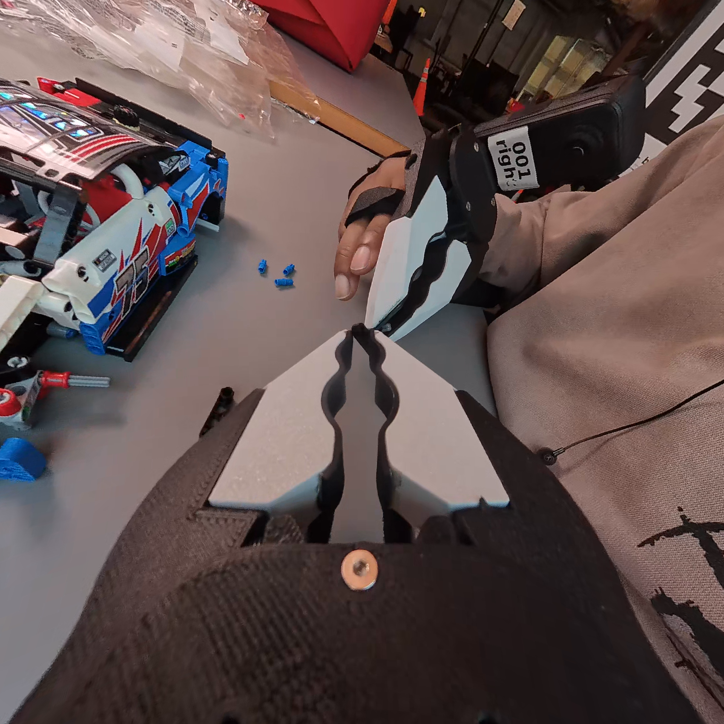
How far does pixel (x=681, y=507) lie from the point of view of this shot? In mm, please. 161 millimetres
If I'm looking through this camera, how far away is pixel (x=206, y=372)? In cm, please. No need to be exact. 18 centimetres
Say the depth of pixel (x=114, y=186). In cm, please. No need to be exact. 16 centimetres
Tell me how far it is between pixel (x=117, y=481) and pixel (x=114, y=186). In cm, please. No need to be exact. 15 centimetres
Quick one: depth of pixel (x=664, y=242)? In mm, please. 232 millimetres
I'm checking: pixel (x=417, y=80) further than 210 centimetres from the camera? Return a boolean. true
